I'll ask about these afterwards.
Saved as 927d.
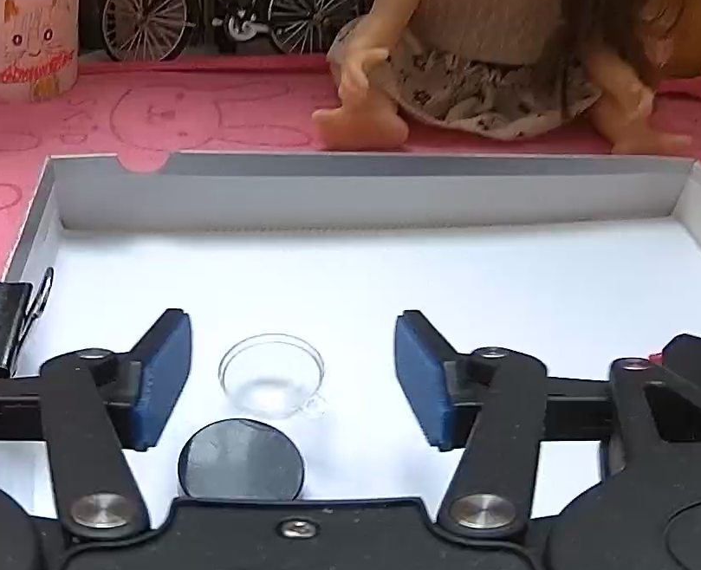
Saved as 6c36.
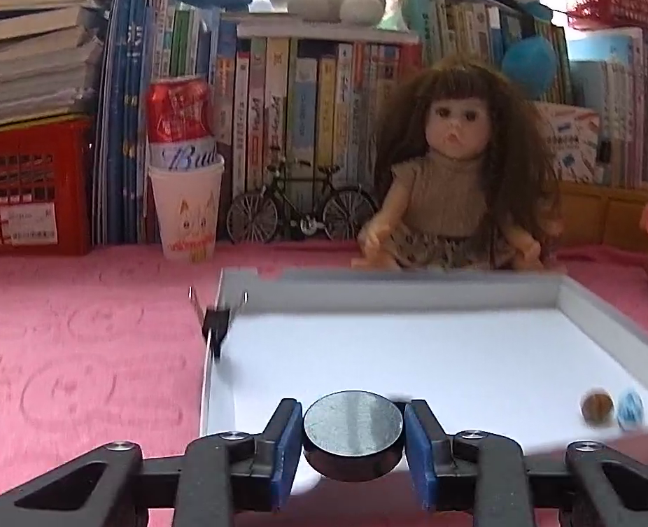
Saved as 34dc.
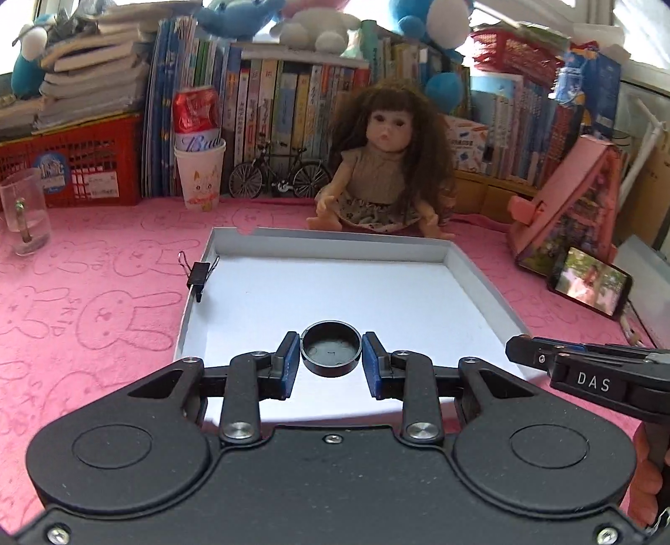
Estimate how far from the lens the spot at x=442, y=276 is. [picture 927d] around 252 millimeters
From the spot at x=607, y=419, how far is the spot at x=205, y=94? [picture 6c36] around 429 millimeters
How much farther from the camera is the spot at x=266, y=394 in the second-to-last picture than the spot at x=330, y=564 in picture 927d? 239 millimeters
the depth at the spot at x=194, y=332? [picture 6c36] around 372 millimeters
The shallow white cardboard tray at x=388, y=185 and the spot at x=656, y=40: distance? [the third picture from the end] around 254 millimeters
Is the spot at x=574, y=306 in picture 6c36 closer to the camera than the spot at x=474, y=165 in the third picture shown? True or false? true
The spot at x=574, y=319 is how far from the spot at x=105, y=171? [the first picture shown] around 189 millimeters
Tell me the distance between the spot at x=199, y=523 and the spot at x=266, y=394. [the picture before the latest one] around 233 millimeters
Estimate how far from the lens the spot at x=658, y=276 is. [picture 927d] around 268 millimeters
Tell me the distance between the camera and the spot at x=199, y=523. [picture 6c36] around 69 millimeters
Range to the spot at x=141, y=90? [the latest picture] around 354 millimeters
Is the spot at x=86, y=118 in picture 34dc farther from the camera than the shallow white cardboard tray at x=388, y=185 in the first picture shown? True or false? true
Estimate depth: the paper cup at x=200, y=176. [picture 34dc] around 398 millimeters
